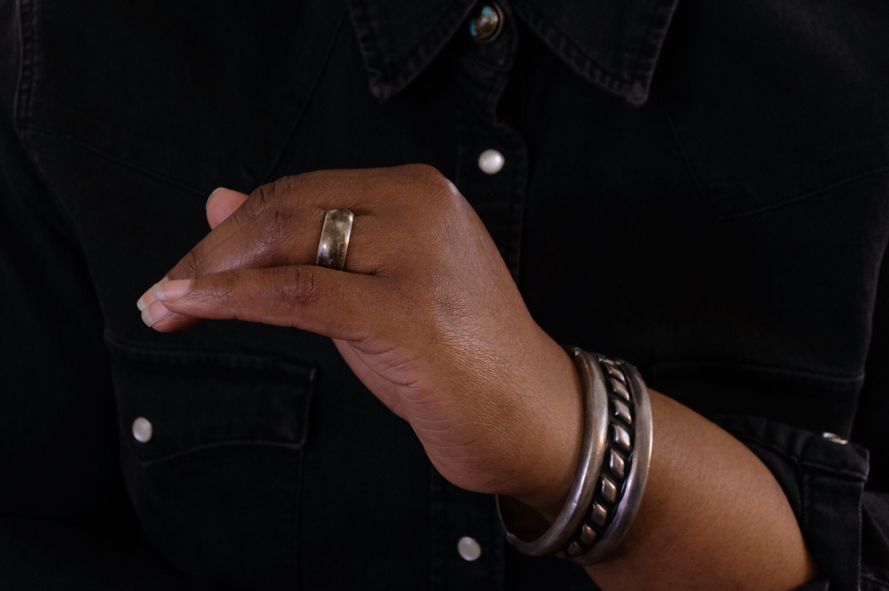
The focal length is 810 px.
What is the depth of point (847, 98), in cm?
33.1
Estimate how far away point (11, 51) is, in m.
0.34
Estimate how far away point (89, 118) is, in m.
0.34
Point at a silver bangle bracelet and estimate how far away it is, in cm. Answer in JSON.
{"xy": [602, 466], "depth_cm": 26.6}
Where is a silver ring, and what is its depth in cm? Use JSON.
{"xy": [334, 239], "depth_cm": 23.7}
